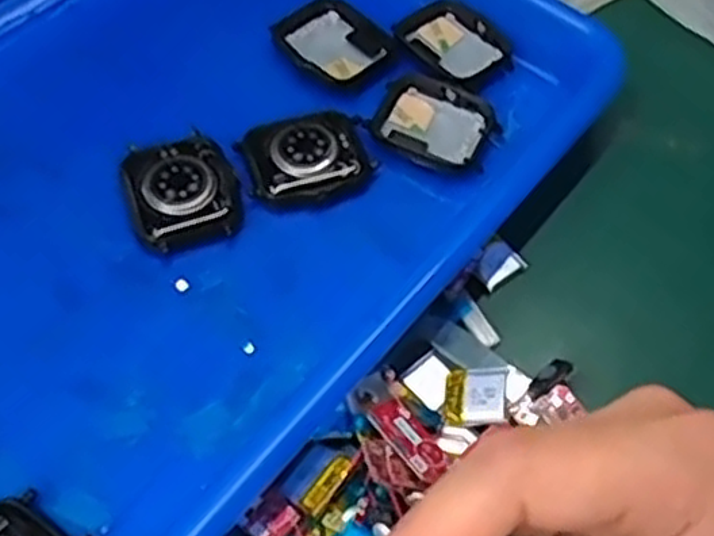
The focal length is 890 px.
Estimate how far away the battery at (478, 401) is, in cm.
29.3
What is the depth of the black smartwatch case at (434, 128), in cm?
34.5
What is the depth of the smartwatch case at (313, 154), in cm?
32.8
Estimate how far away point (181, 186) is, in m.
0.308
